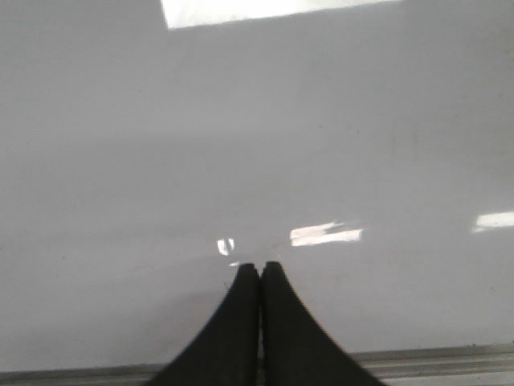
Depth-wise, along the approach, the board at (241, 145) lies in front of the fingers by 51 mm.
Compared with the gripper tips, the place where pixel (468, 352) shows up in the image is lower.
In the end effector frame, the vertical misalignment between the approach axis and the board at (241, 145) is 32 mm up.
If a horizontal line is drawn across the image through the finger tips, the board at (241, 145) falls above it.
